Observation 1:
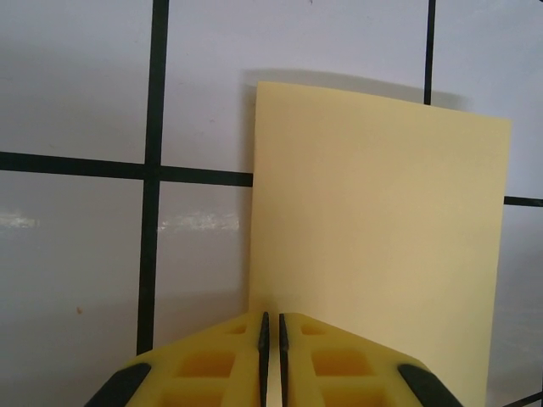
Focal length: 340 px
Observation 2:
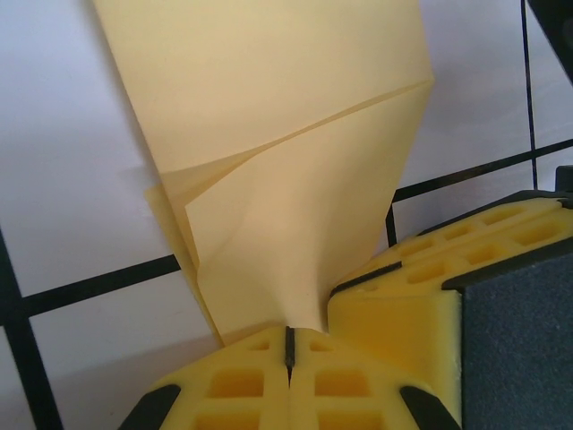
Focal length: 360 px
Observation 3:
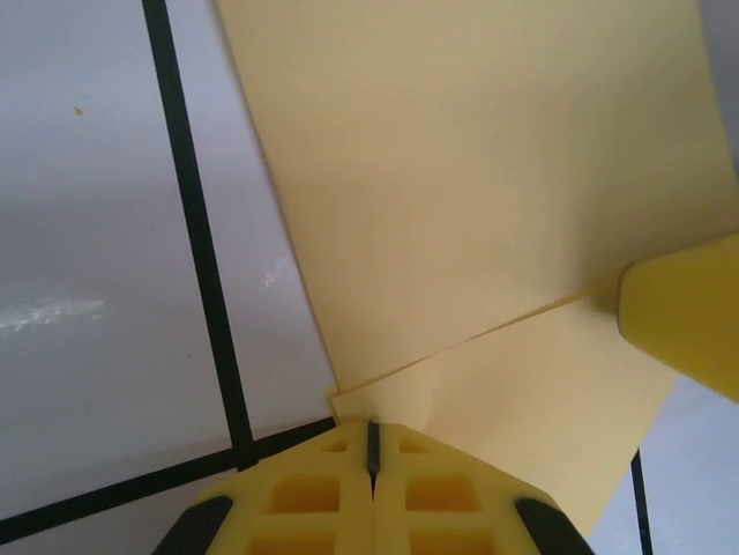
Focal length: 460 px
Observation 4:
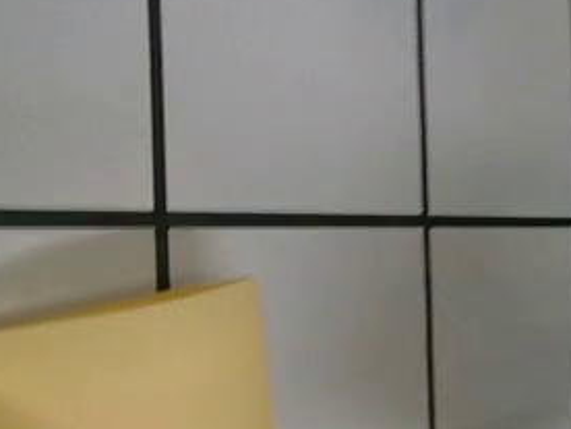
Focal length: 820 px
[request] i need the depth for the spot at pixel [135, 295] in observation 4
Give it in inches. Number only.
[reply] 7.1
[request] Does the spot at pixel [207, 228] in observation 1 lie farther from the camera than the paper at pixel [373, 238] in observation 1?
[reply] no
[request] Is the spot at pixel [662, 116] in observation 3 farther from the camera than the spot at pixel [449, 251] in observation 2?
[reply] yes
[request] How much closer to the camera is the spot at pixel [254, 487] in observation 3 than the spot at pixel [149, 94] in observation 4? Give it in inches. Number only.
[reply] 4.7
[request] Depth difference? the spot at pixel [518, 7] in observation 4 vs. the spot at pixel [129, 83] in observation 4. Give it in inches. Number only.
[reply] 4.6
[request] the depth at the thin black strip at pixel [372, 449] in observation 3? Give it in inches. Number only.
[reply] 3.1
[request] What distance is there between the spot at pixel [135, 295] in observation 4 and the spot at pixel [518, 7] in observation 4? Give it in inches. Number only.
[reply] 7.5
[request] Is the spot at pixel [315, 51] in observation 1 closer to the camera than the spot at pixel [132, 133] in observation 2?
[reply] no
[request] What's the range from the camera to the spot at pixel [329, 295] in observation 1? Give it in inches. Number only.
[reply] 4.4
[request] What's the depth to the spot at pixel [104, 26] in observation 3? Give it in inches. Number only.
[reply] 3.1
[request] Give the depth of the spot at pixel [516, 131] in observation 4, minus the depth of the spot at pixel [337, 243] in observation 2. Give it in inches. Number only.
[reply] 7.5
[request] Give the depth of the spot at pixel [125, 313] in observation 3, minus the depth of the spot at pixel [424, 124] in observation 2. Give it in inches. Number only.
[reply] -1.7
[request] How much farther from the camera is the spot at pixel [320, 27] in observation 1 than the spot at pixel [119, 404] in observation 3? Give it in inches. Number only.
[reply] 1.1
